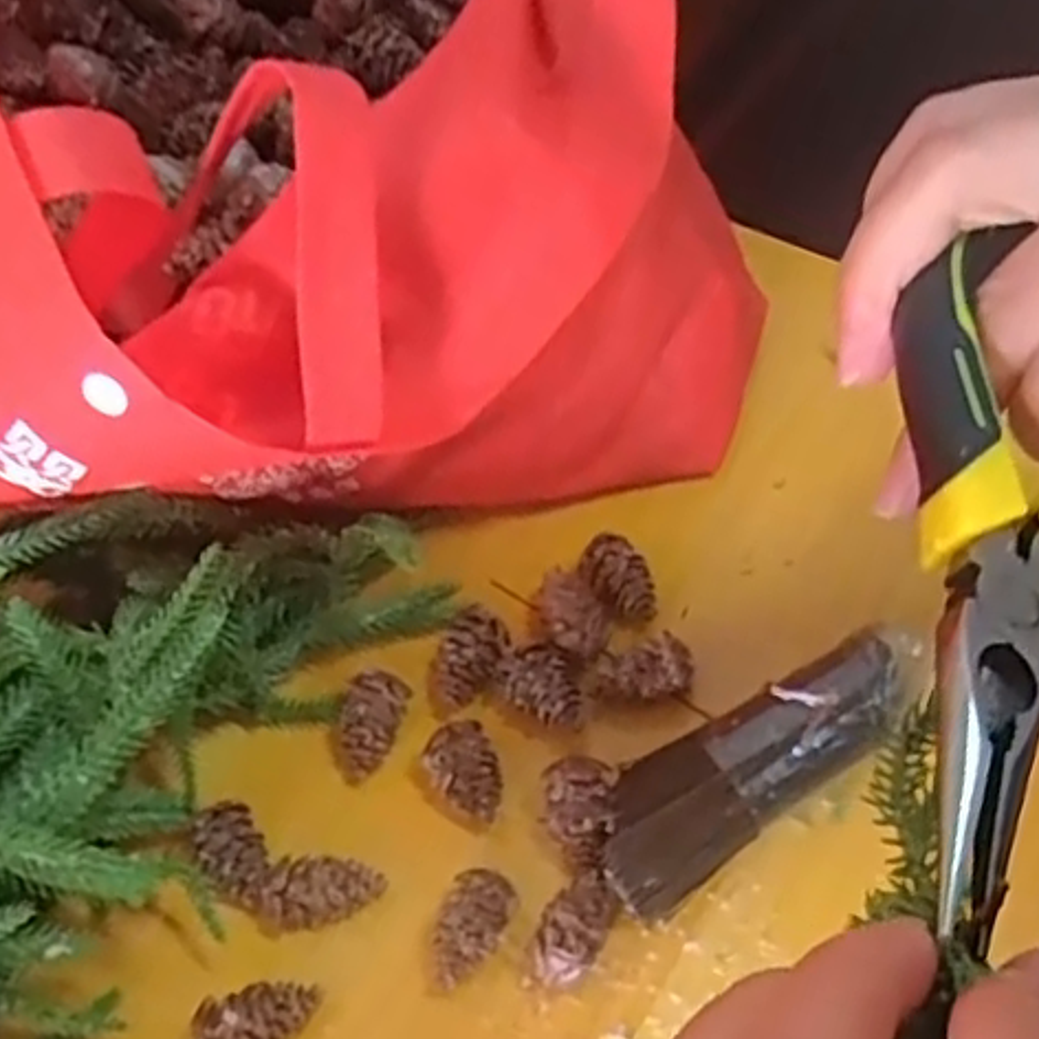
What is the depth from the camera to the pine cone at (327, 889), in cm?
38.4
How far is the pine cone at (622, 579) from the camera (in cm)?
44.1
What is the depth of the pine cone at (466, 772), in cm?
40.5
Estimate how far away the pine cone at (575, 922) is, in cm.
37.4
